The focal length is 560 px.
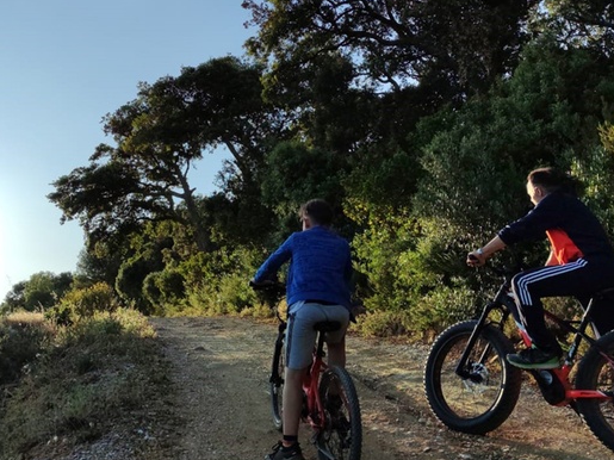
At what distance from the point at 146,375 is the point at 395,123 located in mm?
9519

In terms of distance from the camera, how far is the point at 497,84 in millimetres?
10597

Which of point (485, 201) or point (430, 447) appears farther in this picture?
point (485, 201)

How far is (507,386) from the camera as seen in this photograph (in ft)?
14.3

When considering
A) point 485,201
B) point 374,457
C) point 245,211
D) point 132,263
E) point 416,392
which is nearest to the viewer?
point 374,457

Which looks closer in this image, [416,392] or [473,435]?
[473,435]

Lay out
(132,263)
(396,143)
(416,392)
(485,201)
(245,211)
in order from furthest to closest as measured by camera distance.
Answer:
(132,263) → (245,211) → (396,143) → (485,201) → (416,392)

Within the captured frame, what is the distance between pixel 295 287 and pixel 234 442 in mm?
1617

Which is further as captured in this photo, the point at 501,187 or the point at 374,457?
the point at 501,187

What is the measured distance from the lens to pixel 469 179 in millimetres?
7640

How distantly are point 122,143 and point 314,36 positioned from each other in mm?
12389

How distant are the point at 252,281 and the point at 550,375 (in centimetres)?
222

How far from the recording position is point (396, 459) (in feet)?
13.7

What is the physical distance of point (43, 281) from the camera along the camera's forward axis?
4724 centimetres

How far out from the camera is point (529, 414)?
506 centimetres

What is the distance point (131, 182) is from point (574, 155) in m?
21.5

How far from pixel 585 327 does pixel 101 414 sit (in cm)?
416

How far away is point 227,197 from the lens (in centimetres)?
2053

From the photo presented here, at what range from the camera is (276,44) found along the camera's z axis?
16.3 m

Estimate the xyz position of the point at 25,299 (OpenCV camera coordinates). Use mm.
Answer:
(-23193, 5727, 44079)

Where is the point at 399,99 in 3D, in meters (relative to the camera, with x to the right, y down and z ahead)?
(2.29, -3.27, 14.67)

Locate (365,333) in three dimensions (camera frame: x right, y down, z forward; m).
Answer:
(0.96, 1.73, 9.55)

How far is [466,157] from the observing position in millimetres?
7917
